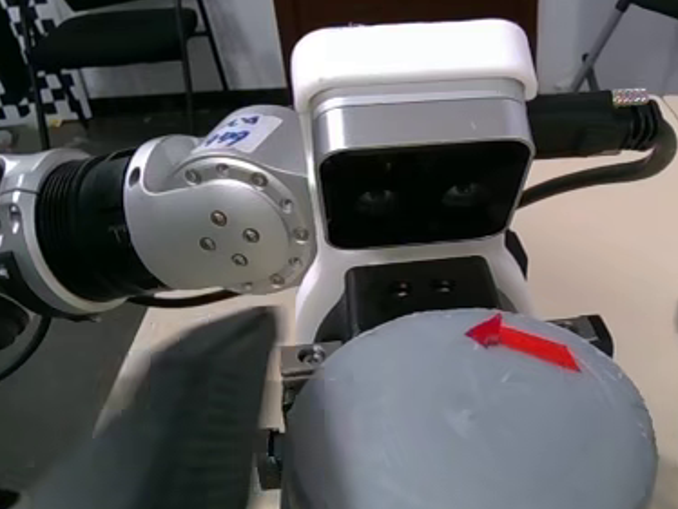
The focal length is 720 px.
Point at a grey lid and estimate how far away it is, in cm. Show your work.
Location: (470, 482)
Endpoints: (285, 470), (655, 470)
Size in the image = 655 - 285 = 370 px
Real size ≈ 4.1 cm
Depth = focal length * real size / size in the image = 720 * 4.1 / 370 = 8.0 cm
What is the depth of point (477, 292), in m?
0.163
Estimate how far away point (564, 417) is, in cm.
8.2
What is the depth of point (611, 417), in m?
0.082
